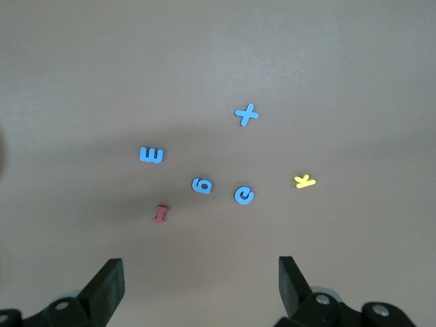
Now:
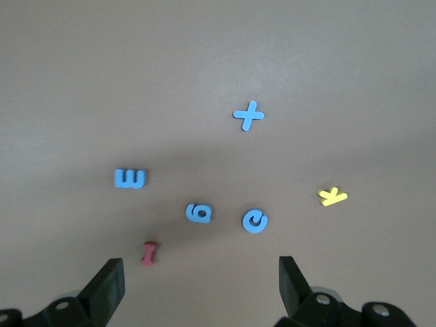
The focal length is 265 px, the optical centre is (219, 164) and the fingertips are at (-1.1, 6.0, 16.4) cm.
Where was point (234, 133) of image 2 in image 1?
[234, 127]
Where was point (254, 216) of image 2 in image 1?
[244, 191]
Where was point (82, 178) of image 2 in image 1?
[114, 152]
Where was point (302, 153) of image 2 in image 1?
[285, 146]
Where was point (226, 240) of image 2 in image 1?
[221, 208]
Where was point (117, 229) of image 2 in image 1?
[138, 193]
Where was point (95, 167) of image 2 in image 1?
[125, 144]
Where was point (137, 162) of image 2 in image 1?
[157, 143]
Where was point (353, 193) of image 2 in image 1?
[320, 180]
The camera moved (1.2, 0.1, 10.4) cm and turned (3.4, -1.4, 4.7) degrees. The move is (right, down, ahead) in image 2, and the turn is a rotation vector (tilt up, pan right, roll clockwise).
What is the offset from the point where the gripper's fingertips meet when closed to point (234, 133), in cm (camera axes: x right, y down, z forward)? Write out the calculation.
In image 1: (234, 127)
Lens distortion: small
Without the rotation = (234, 127) rotated by (-3.4, 1.4, -4.7) degrees = (238, 141)
Shift in y = 141 - 133 = 8 px, too small to triangulate
Estimated depth ≈ 33.5 cm
Right of the camera = (x - centre x) · depth / focal length = (234 - 219) · 33.5 / 265 = 1.9 cm
Down from the camera = (y - centre y) · depth / focal length = (133 - 164) · 33.5 / 265 = -3.9 cm
Offset = (right, down, depth) - fingertips = (1.9, -3.9, 33.5) - (-1.1, 6.0, 16.4) = (3.0, -9.9, 17.1) cm
Between the fingers? no
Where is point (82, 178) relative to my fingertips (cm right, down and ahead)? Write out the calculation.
In image 1: (114, 152)
Lens distortion: small
Without the rotation = (114, 152) rotated by (-3.4, 1.4, -4.7) degrees = (121, 176)
Shift in x = 121 - 82 = 39 px
Pixels from centre = 121 - 219 = -98 px
Depth = (focal length · move right - pixels from centre · move ahead) / shift = (265 · 1.2 - (-98) · 10.4) / 39 = (318 - (-1019.2)) / 39 = 1337.2 / 39 = 34.3 cm
Right of the camera = (x - centre x) · depth / focal length = (82 - 219) · 34.3 / 265 = -17.7 cm
Down from the camera = (y - centre y) · depth / focal length = (178 - 164) · 34.3 / 265 = 1.8 cm
Offset = (right, down, depth) - fingertips = (-17.7, 1.8, 34.3) - (-1.1, 6.0, 16.4) = (-16.6, -4.2, 17.9) cm
Between the fingers? no
